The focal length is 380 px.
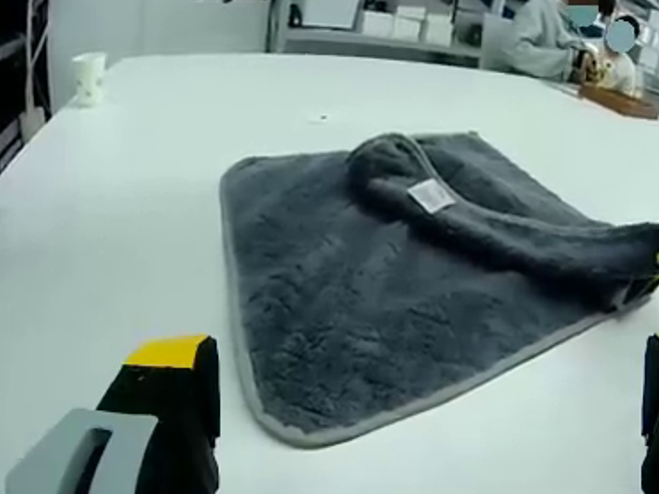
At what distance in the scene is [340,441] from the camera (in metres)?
0.178

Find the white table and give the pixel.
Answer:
(80, 210)

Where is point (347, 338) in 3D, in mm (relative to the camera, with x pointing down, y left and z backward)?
(56, -9, -226)

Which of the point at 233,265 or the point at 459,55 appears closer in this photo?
the point at 233,265

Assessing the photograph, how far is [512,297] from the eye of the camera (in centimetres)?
25.8

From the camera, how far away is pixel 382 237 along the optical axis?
1.007 ft

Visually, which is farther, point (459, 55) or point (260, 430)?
point (459, 55)

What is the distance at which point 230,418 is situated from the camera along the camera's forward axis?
0.183m

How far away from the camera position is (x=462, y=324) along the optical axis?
0.781 ft

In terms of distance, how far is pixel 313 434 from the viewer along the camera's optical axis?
6.94 inches

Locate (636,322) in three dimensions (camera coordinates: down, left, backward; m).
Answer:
(0.077, -0.243, -0.230)

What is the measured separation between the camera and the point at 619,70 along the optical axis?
5.556 ft

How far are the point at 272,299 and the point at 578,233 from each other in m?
0.249

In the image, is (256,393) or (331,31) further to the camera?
(331,31)

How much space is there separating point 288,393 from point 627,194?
1.764 feet

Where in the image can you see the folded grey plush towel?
[384,276]

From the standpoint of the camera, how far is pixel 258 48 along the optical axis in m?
2.391

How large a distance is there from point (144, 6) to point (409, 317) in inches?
106.19

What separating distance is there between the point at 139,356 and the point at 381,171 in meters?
0.283
